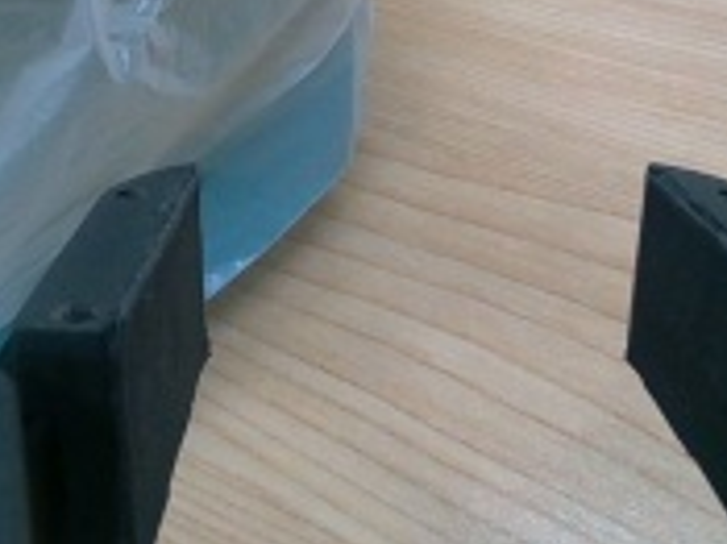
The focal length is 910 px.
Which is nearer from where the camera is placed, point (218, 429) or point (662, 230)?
point (662, 230)

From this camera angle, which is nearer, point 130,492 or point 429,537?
point 130,492

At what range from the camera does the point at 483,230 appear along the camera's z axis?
0.620ft

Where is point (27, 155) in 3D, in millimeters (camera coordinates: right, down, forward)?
(-54, -19, 144)

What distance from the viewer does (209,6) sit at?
15.3 centimetres

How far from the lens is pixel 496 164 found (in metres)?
0.202

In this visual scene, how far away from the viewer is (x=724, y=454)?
8.6 cm

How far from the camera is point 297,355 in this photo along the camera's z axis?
6.97 inches

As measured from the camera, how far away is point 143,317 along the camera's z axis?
79 millimetres

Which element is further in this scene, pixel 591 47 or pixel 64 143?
pixel 591 47

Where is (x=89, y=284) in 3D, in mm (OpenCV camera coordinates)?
(-24, 1, 78)

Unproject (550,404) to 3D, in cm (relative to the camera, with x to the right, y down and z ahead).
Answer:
(3.2, 2.2, 15.9)

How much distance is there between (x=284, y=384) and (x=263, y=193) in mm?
40

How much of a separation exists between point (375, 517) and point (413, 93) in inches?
4.48

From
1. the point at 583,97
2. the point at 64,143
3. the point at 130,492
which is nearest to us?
the point at 130,492

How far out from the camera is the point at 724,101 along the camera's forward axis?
201 millimetres

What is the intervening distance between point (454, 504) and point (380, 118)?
10.5 cm

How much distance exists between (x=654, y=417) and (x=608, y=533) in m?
0.022

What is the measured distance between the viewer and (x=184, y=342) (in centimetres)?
9.7

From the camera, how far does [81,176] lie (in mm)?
148

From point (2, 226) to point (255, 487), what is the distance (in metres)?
0.061

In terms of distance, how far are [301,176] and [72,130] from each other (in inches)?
2.25

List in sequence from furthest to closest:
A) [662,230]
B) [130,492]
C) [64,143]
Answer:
1. [64,143]
2. [662,230]
3. [130,492]
